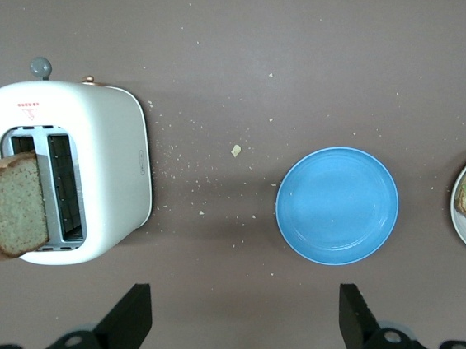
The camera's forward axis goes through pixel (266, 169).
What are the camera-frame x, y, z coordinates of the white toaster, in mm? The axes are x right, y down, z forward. -206, -47, 361
